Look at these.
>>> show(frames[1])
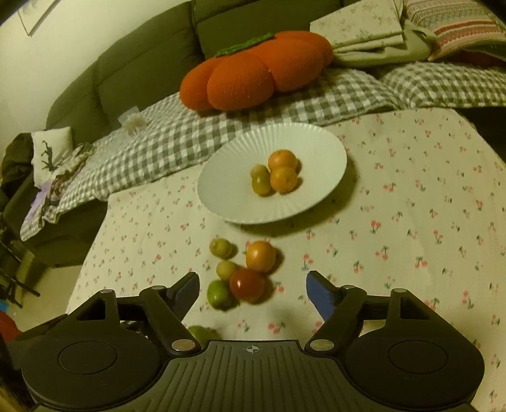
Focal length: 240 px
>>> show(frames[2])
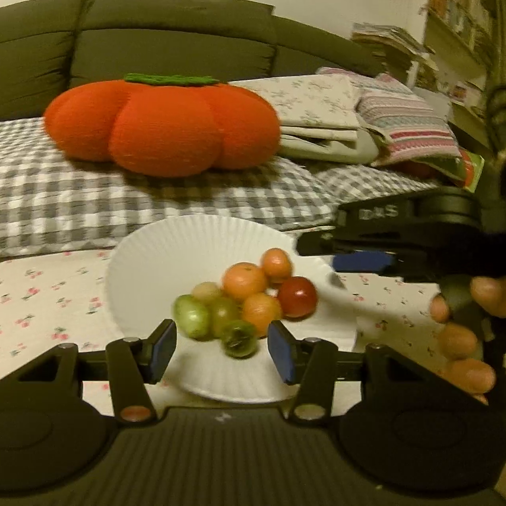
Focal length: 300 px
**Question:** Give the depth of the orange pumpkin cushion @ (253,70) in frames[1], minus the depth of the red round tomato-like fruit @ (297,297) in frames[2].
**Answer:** 12.2 cm

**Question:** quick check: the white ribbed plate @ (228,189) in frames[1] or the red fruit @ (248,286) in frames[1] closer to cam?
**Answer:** the red fruit

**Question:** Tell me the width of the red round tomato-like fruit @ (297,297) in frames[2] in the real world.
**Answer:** 3.2 cm

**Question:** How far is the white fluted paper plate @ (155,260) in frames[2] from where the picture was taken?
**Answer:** 25.6 cm

